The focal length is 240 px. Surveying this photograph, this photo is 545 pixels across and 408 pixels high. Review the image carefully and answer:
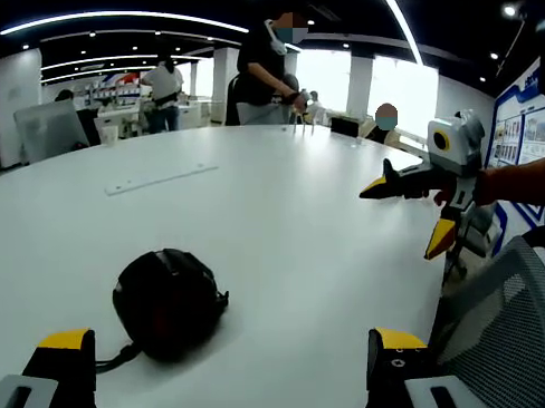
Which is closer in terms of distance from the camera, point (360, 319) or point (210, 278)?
point (210, 278)

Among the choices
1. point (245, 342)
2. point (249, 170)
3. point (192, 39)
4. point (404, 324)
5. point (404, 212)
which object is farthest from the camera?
point (192, 39)

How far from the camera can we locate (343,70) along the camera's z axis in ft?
16.934

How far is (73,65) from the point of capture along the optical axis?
12.527ft

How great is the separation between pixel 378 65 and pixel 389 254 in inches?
236.28

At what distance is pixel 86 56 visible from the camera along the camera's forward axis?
3.910 m

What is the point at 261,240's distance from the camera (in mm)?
349

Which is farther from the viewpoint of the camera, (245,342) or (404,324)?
(404,324)

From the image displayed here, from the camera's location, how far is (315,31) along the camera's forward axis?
4501 mm

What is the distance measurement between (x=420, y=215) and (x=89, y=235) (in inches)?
28.56

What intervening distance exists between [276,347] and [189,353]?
0.268 ft

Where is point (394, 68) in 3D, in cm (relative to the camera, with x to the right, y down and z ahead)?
(300.2, -324.1, 439.5)

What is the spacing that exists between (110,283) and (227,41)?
6.681m

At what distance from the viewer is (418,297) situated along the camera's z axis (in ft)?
0.890

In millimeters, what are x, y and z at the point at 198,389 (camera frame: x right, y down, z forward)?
(-56, 151, 141)

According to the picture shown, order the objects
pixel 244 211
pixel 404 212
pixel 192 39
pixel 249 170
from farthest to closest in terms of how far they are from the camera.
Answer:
pixel 192 39, pixel 249 170, pixel 404 212, pixel 244 211

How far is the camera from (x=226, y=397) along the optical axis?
0.140 metres

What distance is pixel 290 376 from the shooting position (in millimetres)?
166

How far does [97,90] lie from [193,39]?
2.897 meters

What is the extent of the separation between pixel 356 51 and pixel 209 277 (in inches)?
250.34

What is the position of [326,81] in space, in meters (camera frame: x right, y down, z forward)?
(1.504, -3.217, 5.532)

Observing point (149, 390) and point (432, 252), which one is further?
point (432, 252)

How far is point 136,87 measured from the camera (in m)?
4.988
